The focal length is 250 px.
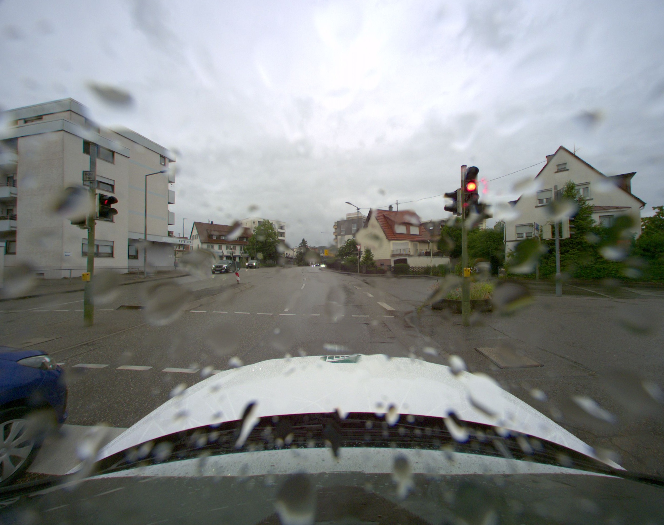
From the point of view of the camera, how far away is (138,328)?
5.65m

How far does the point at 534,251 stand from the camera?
19.7 metres

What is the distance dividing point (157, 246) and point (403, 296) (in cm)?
3133

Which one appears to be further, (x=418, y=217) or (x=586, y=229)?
(x=418, y=217)

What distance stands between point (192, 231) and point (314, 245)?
38.8 meters

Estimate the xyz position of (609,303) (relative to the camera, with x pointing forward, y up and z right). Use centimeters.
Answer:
(758, -127, 832)

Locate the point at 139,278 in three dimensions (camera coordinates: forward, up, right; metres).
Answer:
(20.62, -1.39, -16.38)

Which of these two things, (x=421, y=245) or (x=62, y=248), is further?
(x=421, y=245)

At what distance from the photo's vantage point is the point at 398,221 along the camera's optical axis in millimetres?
33767

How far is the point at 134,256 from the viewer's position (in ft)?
90.2

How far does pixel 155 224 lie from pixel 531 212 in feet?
131

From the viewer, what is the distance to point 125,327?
18.4 ft

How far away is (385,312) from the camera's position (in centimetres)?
738

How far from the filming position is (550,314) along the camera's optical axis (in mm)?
6072

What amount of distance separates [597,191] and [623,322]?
21.7 metres

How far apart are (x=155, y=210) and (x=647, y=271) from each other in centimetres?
4440

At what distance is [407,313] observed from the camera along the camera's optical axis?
7309 mm

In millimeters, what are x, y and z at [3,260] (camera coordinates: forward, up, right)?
(12518, 9, -16774)

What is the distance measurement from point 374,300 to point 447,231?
34846 millimetres

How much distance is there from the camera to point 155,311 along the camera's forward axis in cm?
731

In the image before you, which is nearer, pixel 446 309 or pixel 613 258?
pixel 446 309

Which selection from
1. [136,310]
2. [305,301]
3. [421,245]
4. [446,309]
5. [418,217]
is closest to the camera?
[446,309]

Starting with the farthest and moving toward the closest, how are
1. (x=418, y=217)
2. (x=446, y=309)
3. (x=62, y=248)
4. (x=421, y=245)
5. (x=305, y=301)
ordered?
1. (x=418, y=217)
2. (x=421, y=245)
3. (x=62, y=248)
4. (x=305, y=301)
5. (x=446, y=309)
